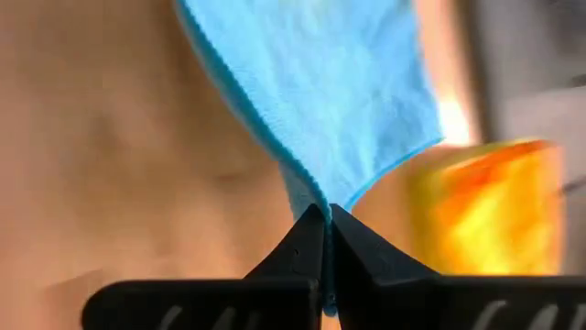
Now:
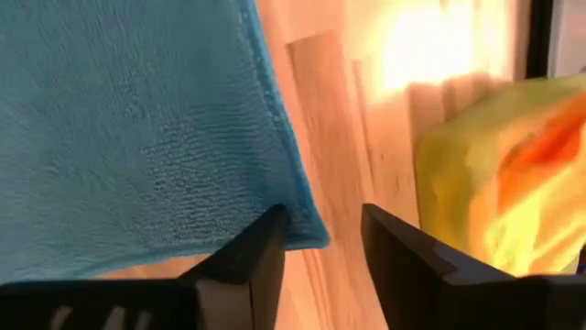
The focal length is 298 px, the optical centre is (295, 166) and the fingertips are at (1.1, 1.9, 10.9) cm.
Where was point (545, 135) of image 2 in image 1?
[476, 172]
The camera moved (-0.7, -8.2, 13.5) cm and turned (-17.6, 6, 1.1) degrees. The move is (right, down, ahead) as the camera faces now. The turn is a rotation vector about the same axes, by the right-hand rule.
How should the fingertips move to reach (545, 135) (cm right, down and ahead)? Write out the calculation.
In image 1: (476, 172)
Lens distortion: small
With the camera's turn undone = (476, 172) rotated by (17.6, -6, -1.1) degrees = (441, 77)
Shift in x = 441 − 545 = -104 px
Pixels from centre = 441 − 295 = 146 px
Depth = (focal length × move right − pixels from centre × move ahead) / shift = (298 × (-0.7) − 146 × 13.5) / (-104) = (-208.6 − 1971) / (-104) = -2179.6 / (-104) = 21.0 cm
Right of the camera ≈ 17.8 cm
Down from the camera ≈ -2.2 cm
From the fingertips = (right, down, depth) − fingertips = (17.8, -2.2, 21.0) − (1.1, 1.9, 10.9) = (16.7, -4.1, 10.1) cm
Between the fingers? no
